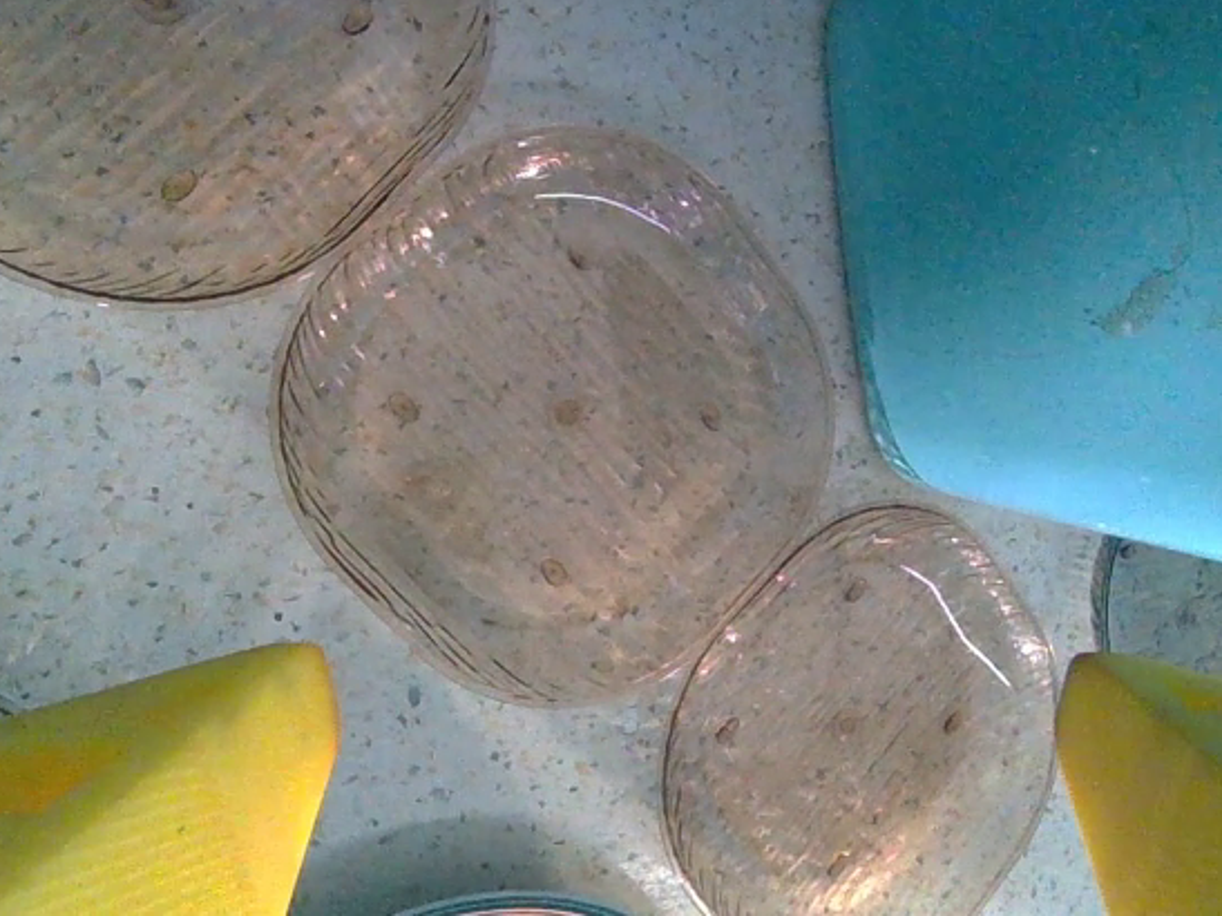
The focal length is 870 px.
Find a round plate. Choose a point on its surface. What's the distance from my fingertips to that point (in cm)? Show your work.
Where the fingertips would meet: at (693, 698), depth ≈ 9.3 cm
Round plate: at (555, 389), depth ≈ 24.9 cm
Forward = object depth − fingertip depth = 24.9 − 9.3 = 15.6 cm
Right of the fingertips ≈ -3.7 cm
Down from the fingertips ≈ -3.1 cm
Distance = √(forward² + right² + down²) = √(15.6² + (-3.7)² + (-3.1)²) = 16.3 cm
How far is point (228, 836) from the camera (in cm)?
7.5
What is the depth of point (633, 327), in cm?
25.9
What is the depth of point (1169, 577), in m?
0.357
